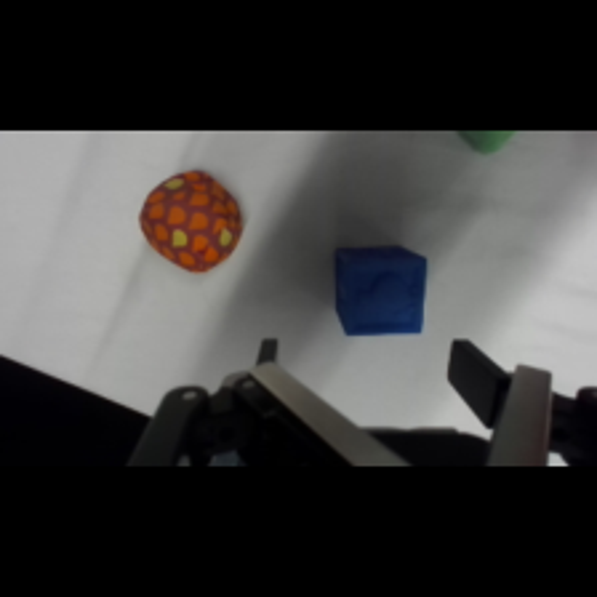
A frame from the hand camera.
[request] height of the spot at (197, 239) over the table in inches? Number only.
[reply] 2.2
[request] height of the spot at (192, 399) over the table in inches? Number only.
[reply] 7.1
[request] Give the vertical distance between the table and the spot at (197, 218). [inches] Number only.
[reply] 2.1
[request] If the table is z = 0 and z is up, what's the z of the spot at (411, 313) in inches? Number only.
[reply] 2.1
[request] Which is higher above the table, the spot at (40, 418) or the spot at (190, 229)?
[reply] spot at (190, 229)
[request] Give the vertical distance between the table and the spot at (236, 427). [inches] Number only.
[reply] 7.2
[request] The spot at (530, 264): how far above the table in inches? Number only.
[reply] 0.0
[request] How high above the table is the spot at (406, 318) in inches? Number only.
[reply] 2.1
